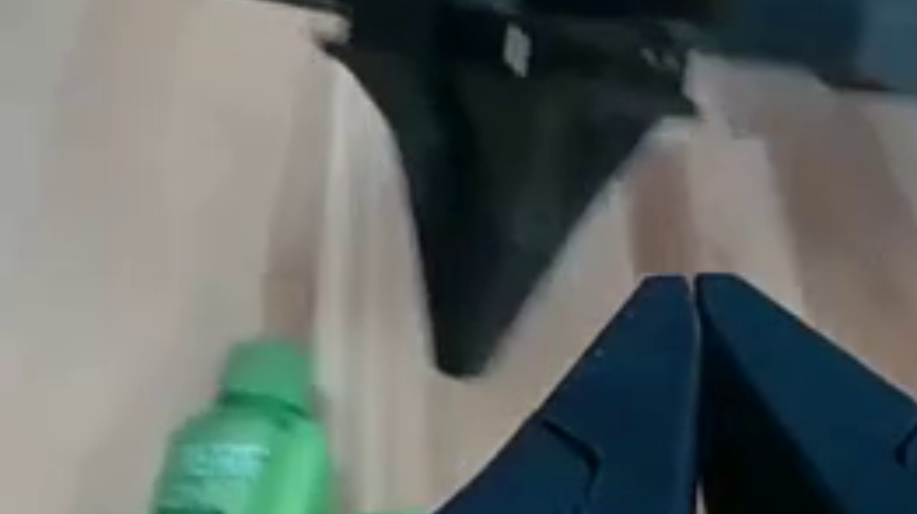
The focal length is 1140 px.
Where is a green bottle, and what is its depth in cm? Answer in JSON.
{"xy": [239, 508], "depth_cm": 25.1}
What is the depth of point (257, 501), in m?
0.254
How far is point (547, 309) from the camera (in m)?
0.309
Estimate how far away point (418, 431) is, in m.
0.288
